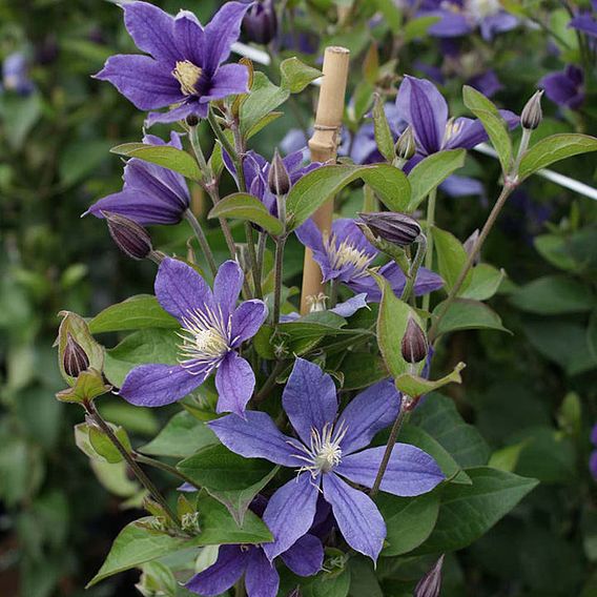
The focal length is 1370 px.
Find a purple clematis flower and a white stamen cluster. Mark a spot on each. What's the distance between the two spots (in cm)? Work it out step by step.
Purple clematis flower: at (329, 459), depth ≈ 55.9 cm
White stamen cluster: at (204, 337), depth ≈ 55.7 cm
Offset across the image ≈ 7.1 cm
Depth offset = 55.9 − 55.7 = 0.2 cm
Straight-line distance = √(offset across the image² + depth offset²) = √(7.1² + 0.2²) = 7.1 cm
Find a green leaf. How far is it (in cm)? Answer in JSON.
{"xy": [165, 543], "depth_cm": 56.6}
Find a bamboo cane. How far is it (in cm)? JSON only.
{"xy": [326, 153], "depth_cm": 60.6}
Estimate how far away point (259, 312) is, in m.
0.543
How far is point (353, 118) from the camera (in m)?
0.791
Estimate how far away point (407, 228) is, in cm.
54.8
